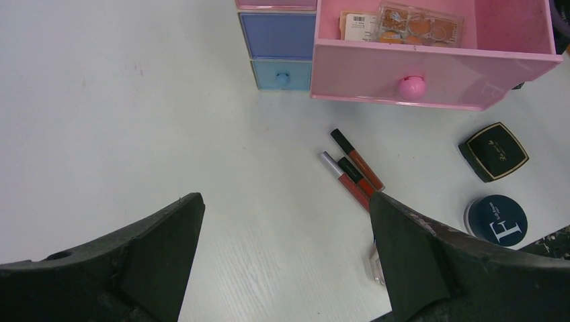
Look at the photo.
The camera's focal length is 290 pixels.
What lateral correction lines the TCP up with the pink drawer knob at pixel column 412, row 84?
Answer:
3.6 in to the right
How far off is the pink drawer knob at pixel column 412, row 84 from whoever took this picture?
Answer:
8.2 in
